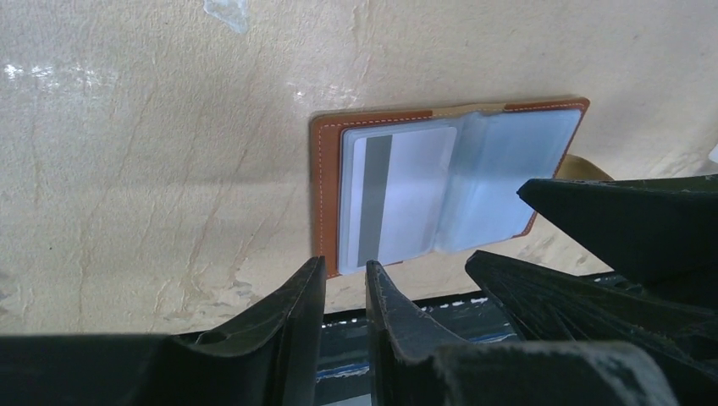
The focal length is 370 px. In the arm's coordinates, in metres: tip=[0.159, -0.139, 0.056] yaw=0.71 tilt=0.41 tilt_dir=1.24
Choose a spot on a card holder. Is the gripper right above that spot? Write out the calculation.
Card holder: pixel (422, 171)
Going straight down, the gripper lands at: (316, 203)
Error right in the picture ≈ 0.057 m
Error up in the picture ≈ 0.011 m
Picture right, in the arm's axes = (cos(yaw), sin(yaw)) = (cos(0.71), sin(0.71)) = (0.758, 0.652)
Picture up, in the arm's axes = (-sin(yaw), cos(yaw)) = (-0.652, 0.758)
Move = error right × picture right + error up × picture up = 0.057 × (0.758, 0.652) + 0.011 × (-0.652, 0.758) = (0.036, 0.046) m
Target = tip + move = (0.159, -0.139) + (0.036, 0.046) = (0.195, -0.093) m
Distance to move = √(0.036² + 0.046²) = 0.058 m
Lined up (within 0.02 m)? 0.058 ≥ 0.02, so no
